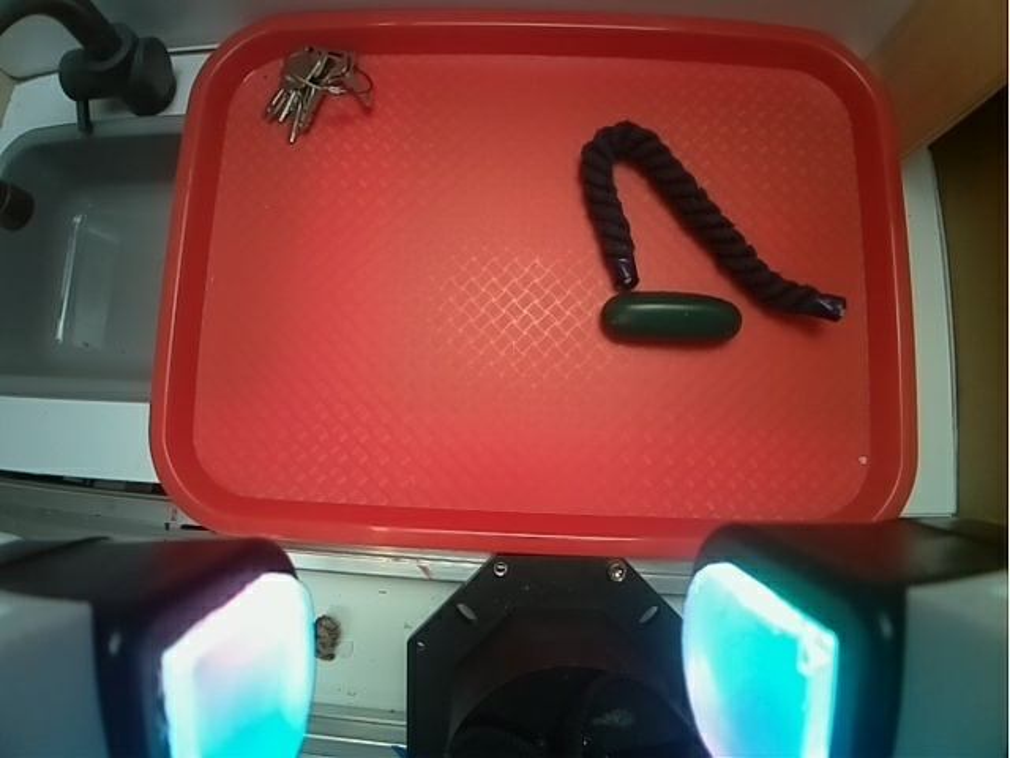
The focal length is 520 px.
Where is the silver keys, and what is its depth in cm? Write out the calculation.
Location: (310, 87)
Opposite edges: (265, 111), (357, 66)
Size in pixels = √((357 - 265)² + (111 - 66)²) = 102 px
True size ≈ 6.2 cm
Distance from the camera = focal length × true size / size in pixels = 520 × 6.2 / 102 = 31.6 cm
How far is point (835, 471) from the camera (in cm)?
27.7
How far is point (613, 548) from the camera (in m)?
0.267
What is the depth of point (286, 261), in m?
0.301
